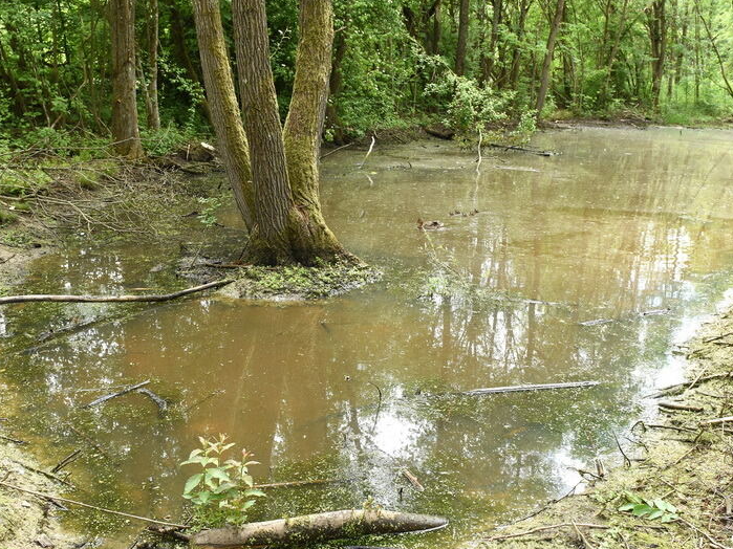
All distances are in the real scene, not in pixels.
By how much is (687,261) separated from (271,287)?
5551 millimetres

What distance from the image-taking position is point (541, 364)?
557 cm

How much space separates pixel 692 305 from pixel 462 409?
3.61 metres

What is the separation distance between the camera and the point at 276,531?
3218 millimetres

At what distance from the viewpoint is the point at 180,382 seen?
512 cm

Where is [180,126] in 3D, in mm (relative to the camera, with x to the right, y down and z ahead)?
(-4945, -3948, 16838)

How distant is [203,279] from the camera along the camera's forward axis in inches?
297

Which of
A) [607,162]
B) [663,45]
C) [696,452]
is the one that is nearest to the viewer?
[696,452]

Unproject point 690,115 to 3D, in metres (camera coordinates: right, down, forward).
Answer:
(15.34, -7.53, 30.77)

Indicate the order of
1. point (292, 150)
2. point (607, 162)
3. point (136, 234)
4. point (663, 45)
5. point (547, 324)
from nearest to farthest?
point (547, 324) < point (292, 150) < point (136, 234) < point (607, 162) < point (663, 45)

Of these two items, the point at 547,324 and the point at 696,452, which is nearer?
the point at 696,452

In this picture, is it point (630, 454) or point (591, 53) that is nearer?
point (630, 454)

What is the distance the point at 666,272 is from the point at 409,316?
3.68 meters

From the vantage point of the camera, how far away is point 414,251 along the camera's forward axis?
8910mm

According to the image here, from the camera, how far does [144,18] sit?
1605 centimetres

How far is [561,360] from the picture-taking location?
564 cm

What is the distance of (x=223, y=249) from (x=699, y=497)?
6593mm

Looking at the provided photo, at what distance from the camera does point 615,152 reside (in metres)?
19.9

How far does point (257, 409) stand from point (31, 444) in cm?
154

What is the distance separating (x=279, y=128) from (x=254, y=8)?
1310 millimetres

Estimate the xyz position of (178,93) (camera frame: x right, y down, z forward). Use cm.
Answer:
(-520, -501, 1753)

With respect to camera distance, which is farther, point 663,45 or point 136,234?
point 663,45

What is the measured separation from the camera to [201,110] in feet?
56.4
